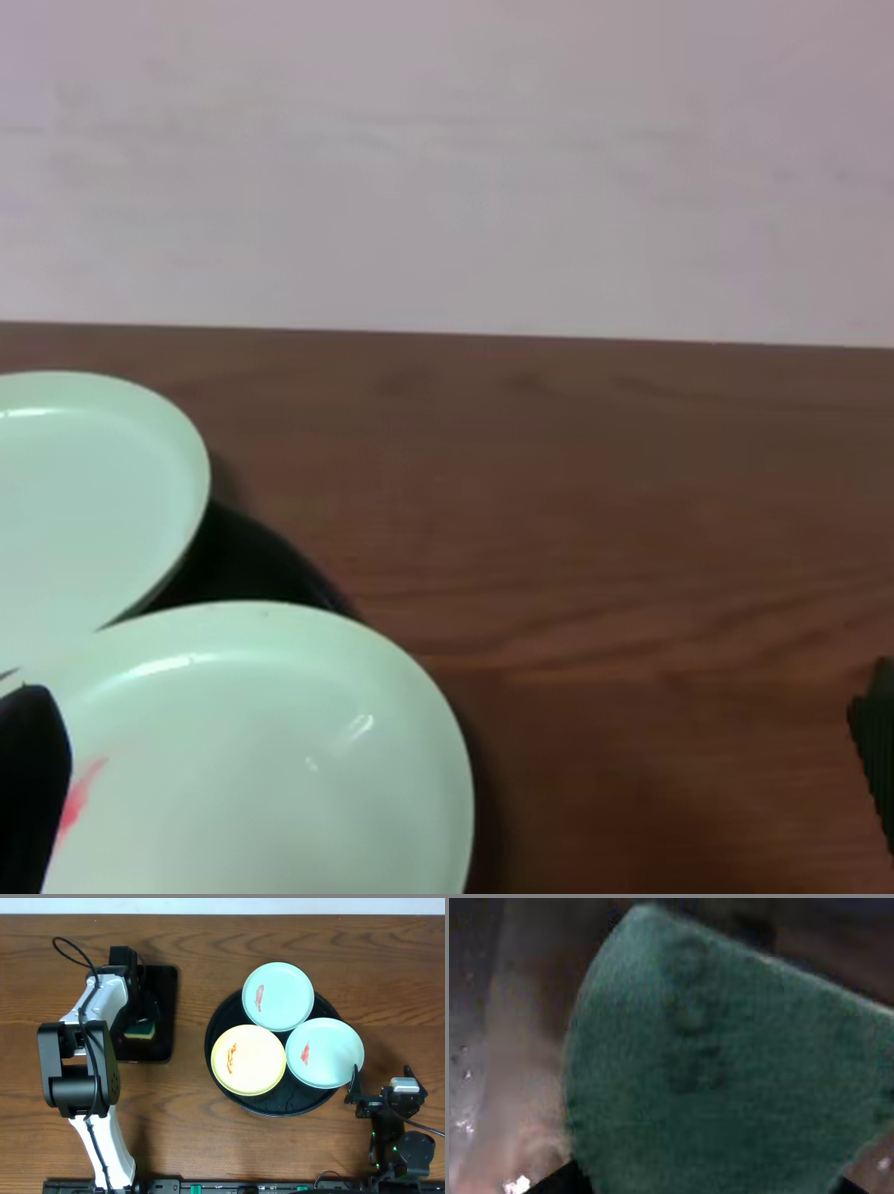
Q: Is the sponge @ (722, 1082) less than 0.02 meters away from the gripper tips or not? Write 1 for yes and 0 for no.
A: 0
